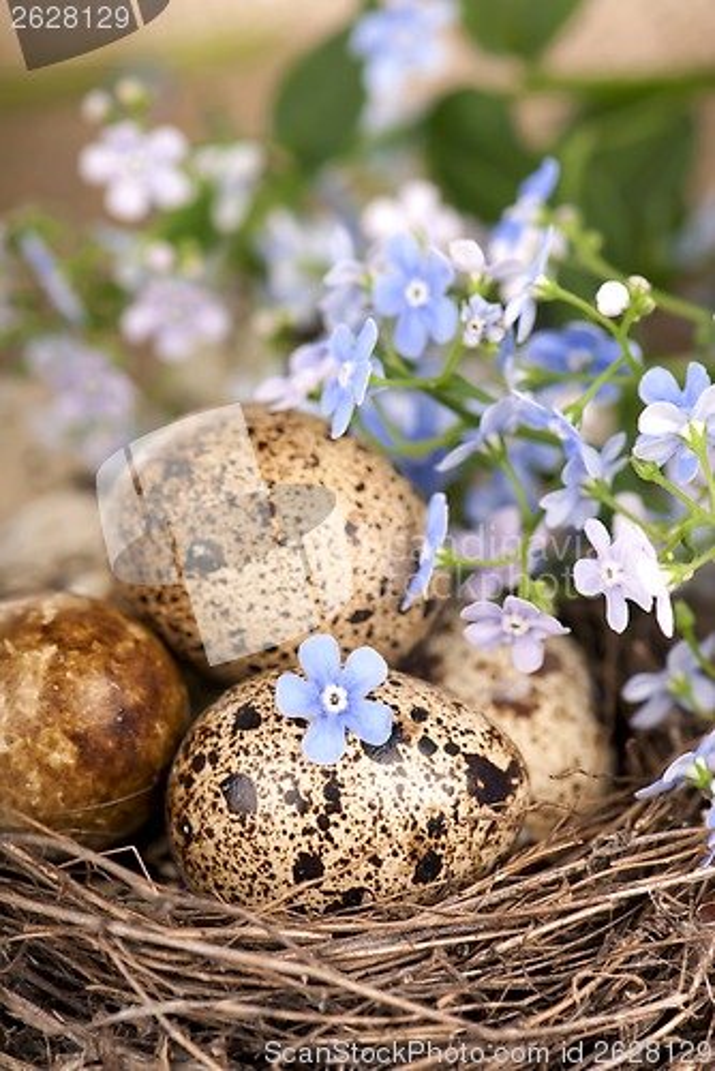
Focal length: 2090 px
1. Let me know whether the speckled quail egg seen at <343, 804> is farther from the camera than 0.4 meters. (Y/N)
N
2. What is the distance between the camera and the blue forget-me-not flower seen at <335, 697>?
0.171 meters
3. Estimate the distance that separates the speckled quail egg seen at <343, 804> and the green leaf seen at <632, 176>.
0.132 meters
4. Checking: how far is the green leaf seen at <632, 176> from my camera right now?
0.278 meters
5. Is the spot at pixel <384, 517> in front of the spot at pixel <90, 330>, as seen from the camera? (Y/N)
Y
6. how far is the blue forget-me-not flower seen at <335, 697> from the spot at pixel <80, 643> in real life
0.026 meters
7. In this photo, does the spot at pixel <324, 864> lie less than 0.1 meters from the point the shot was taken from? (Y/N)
N
